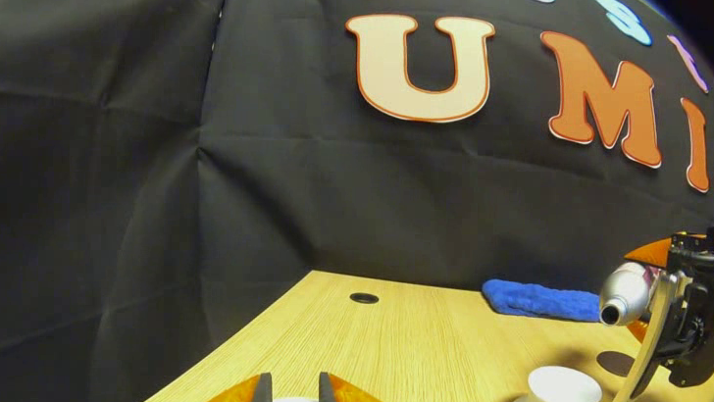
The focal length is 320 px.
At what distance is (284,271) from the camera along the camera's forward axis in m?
0.755

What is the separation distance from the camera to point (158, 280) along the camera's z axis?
0.510 m

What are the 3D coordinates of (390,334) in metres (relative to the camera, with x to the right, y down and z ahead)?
(0.059, 0.229, 0.448)

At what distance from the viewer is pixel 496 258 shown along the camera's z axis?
0.684 meters

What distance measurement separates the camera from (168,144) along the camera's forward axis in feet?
1.767

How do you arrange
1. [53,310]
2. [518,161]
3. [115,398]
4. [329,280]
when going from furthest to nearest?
[329,280], [518,161], [115,398], [53,310]

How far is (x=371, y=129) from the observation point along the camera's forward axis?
0.731 metres

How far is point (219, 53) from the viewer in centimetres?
66.2

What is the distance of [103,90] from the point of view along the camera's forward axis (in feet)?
1.133

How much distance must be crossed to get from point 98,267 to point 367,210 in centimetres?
57.3

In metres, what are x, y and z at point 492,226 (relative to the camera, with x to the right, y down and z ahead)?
(0.313, 0.052, 0.680)

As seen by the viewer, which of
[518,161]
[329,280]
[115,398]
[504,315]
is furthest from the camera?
[329,280]

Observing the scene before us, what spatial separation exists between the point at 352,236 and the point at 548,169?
50.8 centimetres

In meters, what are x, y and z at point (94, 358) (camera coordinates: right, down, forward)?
(-0.402, 0.267, 0.307)

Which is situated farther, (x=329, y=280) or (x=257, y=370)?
(x=329, y=280)

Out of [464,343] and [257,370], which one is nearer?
[257,370]

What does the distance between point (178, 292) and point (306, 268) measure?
0.326 meters

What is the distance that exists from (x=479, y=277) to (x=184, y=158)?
72.9 cm

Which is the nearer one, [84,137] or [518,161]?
[84,137]

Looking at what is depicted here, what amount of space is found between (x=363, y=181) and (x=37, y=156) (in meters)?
0.644

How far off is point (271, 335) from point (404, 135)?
54.9 centimetres

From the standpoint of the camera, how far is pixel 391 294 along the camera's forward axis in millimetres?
660

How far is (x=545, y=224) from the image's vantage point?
641 millimetres
